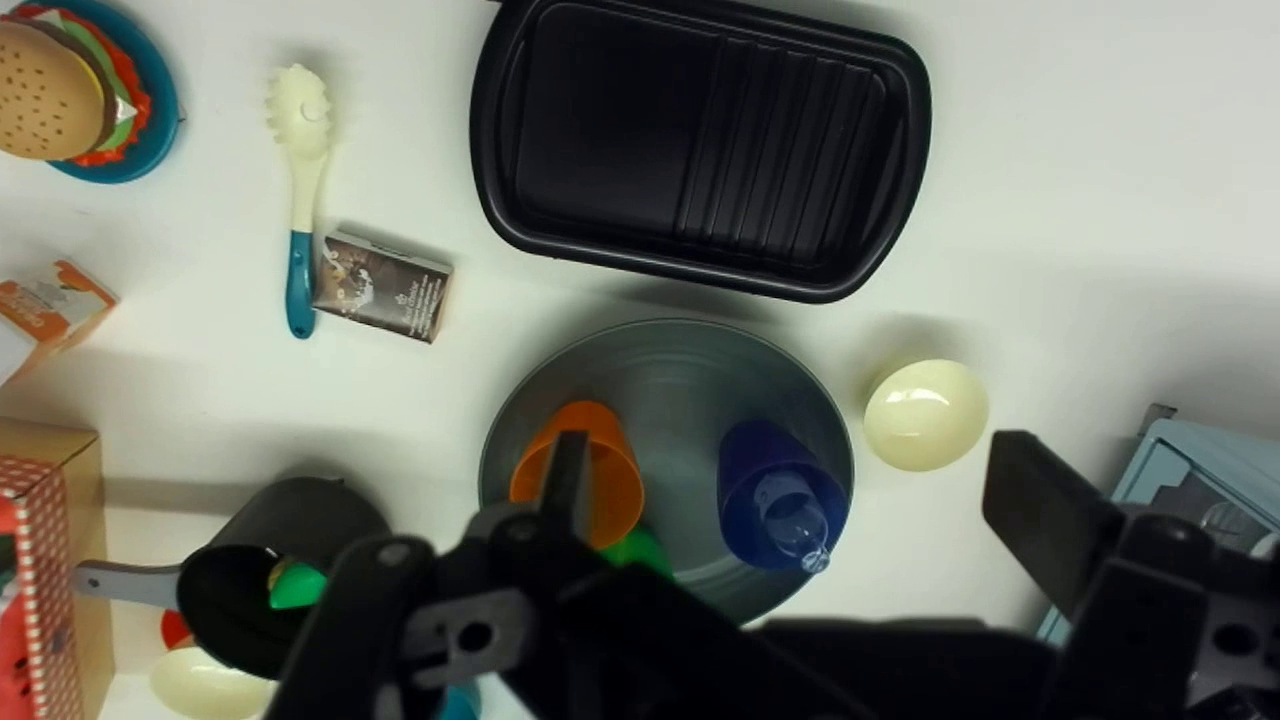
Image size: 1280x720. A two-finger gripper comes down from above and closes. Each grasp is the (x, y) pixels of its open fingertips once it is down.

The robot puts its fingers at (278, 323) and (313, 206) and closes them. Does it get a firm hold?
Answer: No

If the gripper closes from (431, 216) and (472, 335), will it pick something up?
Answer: No

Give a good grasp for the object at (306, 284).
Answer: [[351, 334], [386, 216]]

